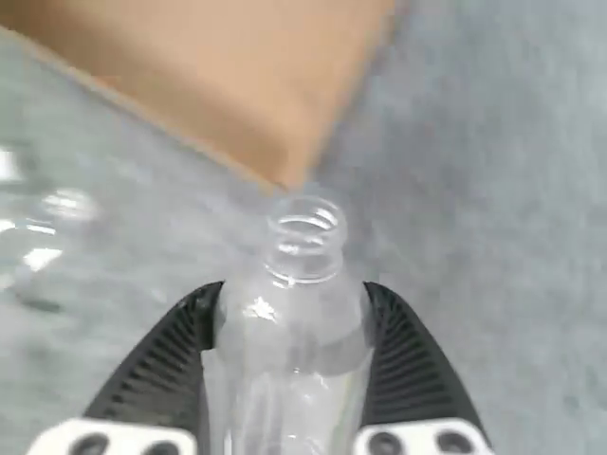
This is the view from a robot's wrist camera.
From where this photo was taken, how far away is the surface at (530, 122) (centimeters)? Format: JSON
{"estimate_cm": 26}
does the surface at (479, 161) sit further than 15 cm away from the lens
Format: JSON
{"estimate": true}
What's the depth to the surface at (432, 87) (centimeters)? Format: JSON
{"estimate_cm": 25}
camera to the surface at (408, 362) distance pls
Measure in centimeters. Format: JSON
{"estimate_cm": 10}
